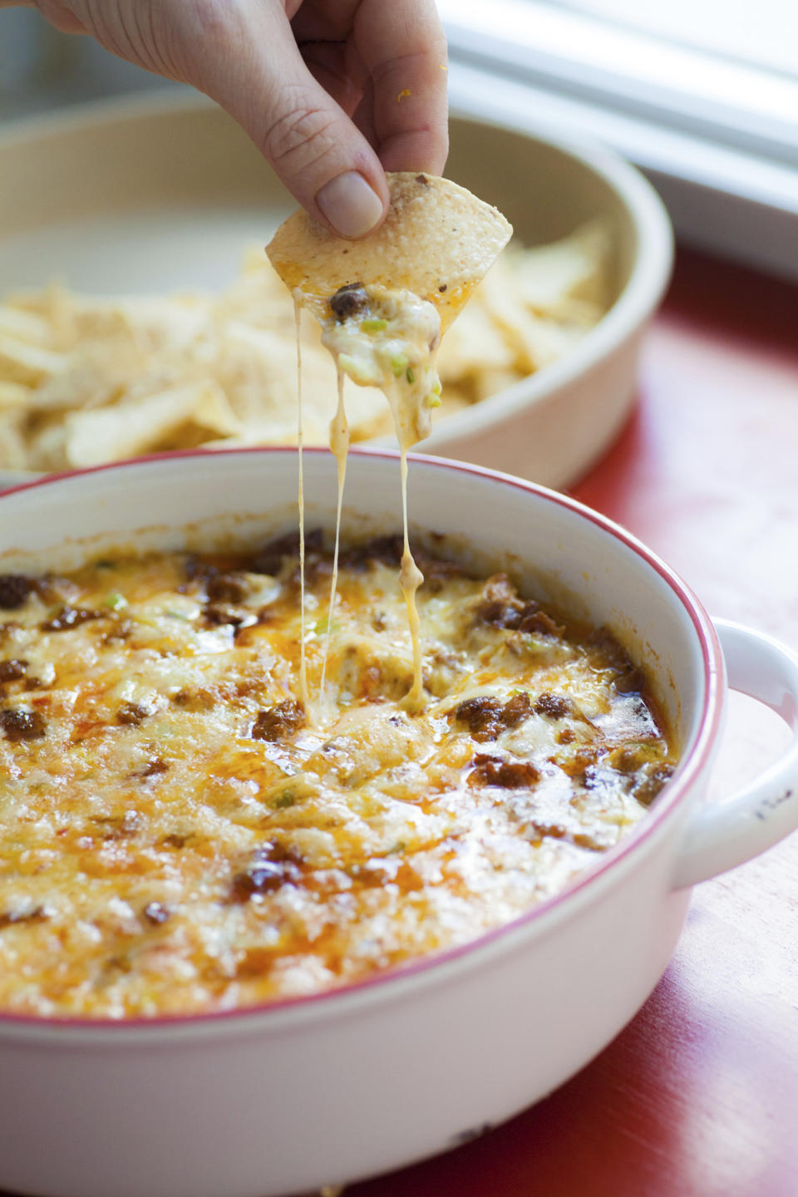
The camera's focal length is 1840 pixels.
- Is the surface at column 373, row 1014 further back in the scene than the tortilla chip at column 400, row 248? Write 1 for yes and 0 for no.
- 0
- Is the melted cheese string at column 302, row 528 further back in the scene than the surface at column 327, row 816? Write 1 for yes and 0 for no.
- 1
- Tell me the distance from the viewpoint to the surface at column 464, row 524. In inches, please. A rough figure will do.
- 20 in
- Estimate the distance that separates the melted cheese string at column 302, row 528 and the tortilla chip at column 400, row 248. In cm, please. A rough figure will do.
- 8 cm
